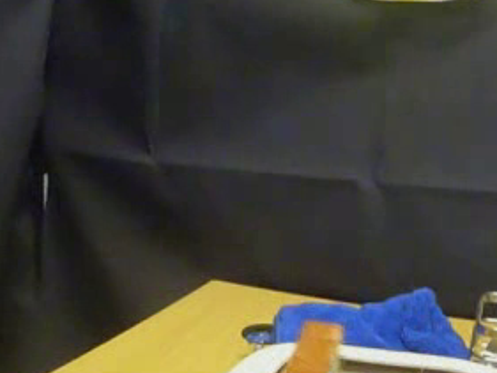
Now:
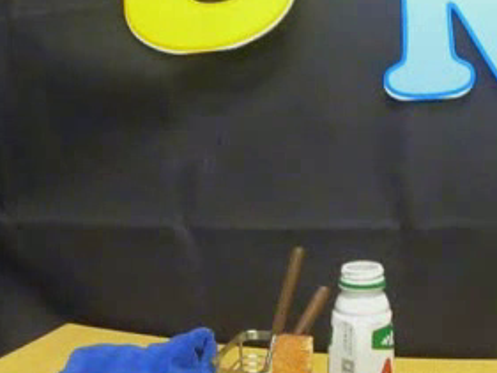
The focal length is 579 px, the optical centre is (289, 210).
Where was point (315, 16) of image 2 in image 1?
out of view
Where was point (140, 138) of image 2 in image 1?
[329, 85]
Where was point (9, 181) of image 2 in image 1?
[157, 122]
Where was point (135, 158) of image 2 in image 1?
[321, 106]
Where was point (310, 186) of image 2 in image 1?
out of view
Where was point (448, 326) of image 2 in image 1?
out of view
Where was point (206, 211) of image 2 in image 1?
[399, 168]
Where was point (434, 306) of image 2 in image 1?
out of view
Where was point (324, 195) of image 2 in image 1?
out of view
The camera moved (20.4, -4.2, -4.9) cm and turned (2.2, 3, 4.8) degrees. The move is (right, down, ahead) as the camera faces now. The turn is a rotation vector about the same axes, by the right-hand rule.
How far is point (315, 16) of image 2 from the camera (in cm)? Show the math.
Match in image 1: out of view, so can't triangulate
Depth ≈ 69.1 cm
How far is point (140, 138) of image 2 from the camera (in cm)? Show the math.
Match in image 1: (329, 85)
Lens distortion: too large to triangulate
Depth ≈ 77.4 cm
